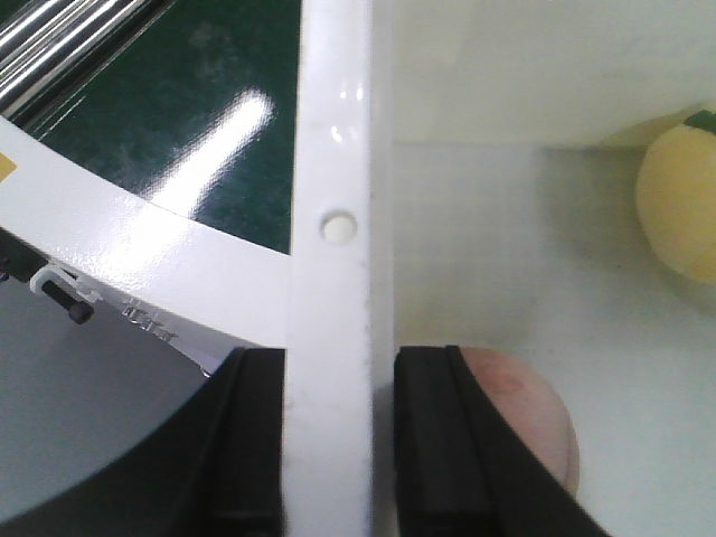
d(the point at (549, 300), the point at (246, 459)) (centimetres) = 27.0
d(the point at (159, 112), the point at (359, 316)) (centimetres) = 39.1
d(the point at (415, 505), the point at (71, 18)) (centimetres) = 50.5
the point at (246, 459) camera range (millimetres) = 79
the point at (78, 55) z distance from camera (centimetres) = 45.1
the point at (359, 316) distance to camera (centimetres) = 8.9
